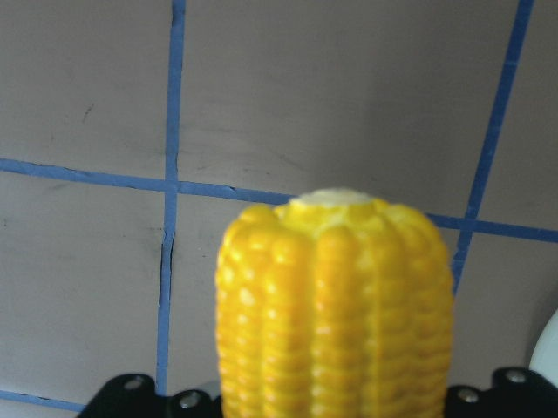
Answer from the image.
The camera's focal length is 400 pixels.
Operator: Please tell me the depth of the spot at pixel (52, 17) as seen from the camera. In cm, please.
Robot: Depth: 30.0 cm.
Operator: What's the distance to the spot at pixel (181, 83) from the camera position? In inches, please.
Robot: I'd estimate 12.0 in.
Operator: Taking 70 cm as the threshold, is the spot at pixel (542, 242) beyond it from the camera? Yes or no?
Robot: No.
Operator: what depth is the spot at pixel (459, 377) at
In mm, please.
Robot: About 355 mm from the camera.
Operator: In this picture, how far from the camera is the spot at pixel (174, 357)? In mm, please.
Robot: 372 mm or so.
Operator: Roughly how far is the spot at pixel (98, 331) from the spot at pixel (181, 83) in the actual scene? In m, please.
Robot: They're about 0.238 m apart.
